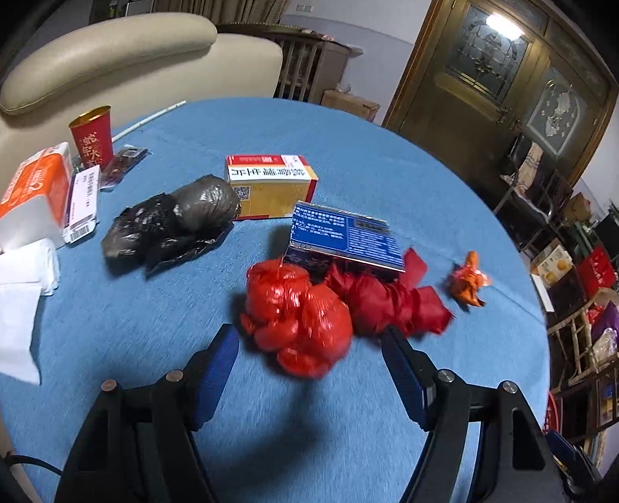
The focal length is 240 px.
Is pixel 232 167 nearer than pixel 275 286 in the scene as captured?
No

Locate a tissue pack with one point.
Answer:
(34,196)

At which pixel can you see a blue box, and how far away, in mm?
(343, 235), 185 mm

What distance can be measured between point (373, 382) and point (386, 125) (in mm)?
2550

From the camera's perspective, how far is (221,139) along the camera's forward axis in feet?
1.074

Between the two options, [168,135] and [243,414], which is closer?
[243,414]

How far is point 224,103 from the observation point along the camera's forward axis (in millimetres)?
448

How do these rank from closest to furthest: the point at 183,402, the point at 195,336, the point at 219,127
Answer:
1. the point at 183,402
2. the point at 195,336
3. the point at 219,127

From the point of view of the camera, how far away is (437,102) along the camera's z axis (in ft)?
5.868

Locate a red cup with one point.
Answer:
(91, 137)

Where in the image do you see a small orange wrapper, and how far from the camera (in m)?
[467, 278], 0.210 m

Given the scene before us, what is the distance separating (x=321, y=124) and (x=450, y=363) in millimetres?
470

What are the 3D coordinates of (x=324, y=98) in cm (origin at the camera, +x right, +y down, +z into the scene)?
(13.6, -134.7, 180.5)

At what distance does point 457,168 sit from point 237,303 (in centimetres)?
271.7

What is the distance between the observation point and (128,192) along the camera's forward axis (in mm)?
216

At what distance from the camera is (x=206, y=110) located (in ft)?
1.334

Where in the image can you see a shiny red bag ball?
(297, 317)

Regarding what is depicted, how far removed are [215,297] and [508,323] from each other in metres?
0.340

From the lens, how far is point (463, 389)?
59 millimetres

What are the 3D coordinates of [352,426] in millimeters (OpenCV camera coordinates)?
(29, 116, 128)

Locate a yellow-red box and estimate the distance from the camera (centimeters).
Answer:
[269,184], 20.4 centimeters

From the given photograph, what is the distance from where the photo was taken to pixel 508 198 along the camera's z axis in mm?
1466

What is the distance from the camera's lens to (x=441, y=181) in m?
0.430
